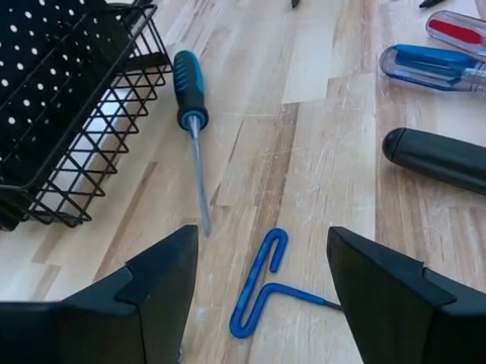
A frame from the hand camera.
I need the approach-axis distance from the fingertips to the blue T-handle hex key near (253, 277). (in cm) 10 cm from the fingertips.
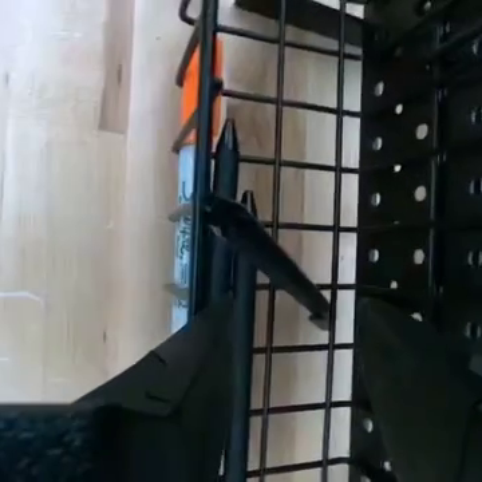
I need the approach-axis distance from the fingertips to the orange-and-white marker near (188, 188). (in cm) 6 cm from the fingertips.
